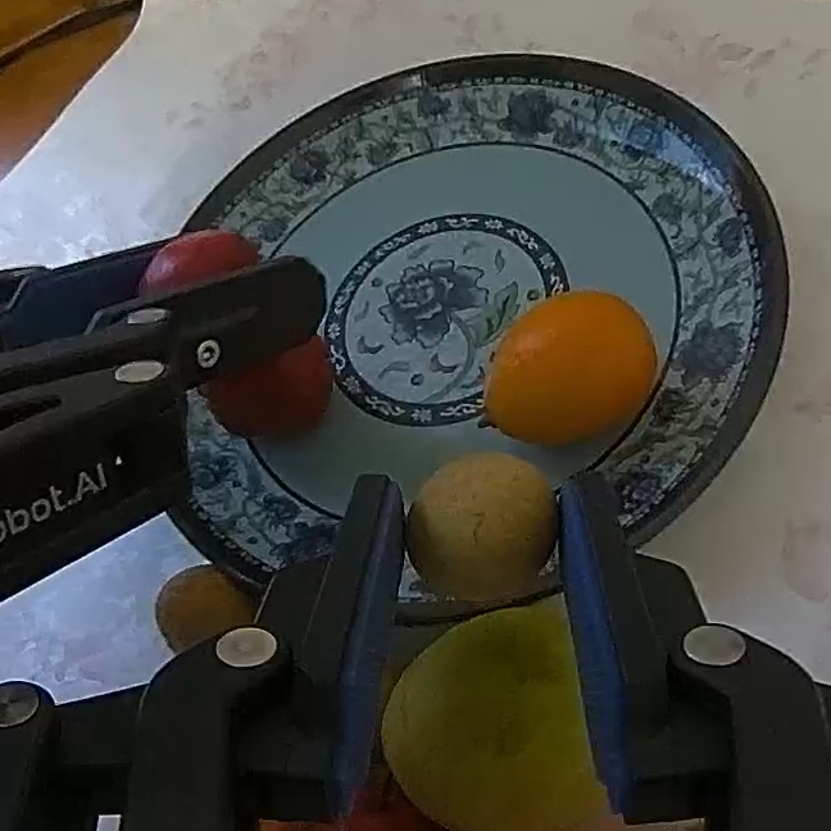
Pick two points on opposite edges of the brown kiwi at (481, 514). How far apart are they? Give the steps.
Physical size ≈ 2.4 cm
Edge pixels: (481, 453), (481, 605)
Size in pixels = 605 − 453 = 152 px
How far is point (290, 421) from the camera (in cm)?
18.8
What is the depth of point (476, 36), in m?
0.30
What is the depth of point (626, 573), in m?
0.09
